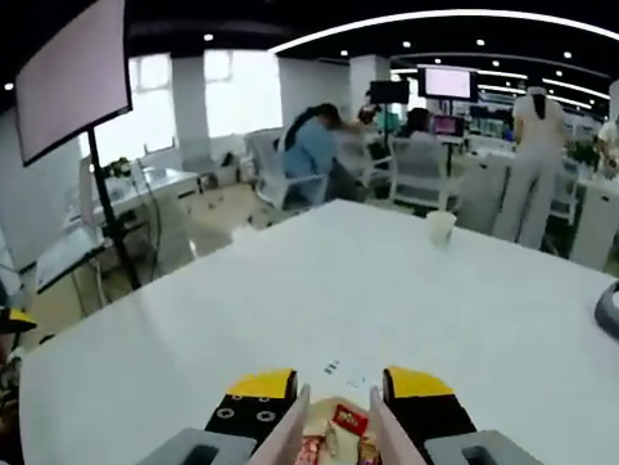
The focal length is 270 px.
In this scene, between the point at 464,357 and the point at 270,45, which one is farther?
the point at 270,45

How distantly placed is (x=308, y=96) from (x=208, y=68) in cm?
227.1

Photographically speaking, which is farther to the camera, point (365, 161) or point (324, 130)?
point (365, 161)

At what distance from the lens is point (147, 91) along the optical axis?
3471 mm

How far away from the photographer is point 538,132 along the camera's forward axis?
4.065 feet

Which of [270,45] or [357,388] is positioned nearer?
[357,388]

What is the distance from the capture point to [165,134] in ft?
12.84

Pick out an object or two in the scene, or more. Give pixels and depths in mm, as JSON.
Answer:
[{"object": "white cup", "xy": [441, 228], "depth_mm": 607}]

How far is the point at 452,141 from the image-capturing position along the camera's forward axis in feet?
6.99

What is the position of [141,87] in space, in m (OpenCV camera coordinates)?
(-2.820, -2.362, 3.384)

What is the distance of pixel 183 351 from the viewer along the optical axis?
39.3 cm

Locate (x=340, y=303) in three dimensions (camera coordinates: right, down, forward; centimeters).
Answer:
(5.6, 12.9, 47.9)

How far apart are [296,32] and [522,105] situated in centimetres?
406.0

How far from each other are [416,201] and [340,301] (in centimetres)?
166.6

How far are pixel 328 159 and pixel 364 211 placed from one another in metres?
1.08

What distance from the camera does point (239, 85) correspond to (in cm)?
447.8

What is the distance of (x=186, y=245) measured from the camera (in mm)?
2544

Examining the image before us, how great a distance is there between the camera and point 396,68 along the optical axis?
5.20m
